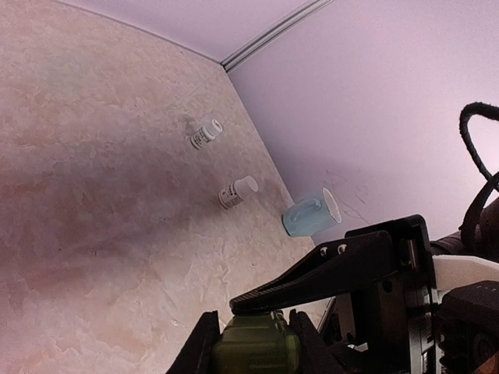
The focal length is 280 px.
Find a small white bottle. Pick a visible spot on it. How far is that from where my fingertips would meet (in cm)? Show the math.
Where the fingertips would meet: at (253, 323), depth ~ 9.4 cm
Small white bottle: at (238, 191), depth ~ 42.9 cm
Forward = object depth - fingertip depth = 42.9 - 9.4 = 33.5 cm
Right of the fingertips ~ -2.0 cm
Down from the fingertips ~ -4.5 cm
Straight-line distance = sqrt(forward**2 + right**2 + down**2) = sqrt(33.5**2 + (-2.0)**2 + (-4.5)**2) = 33.9 cm
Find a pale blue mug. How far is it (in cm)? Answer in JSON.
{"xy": [310, 216], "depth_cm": 54.8}
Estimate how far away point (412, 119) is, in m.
0.620
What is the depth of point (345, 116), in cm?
70.0
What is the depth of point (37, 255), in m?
0.179
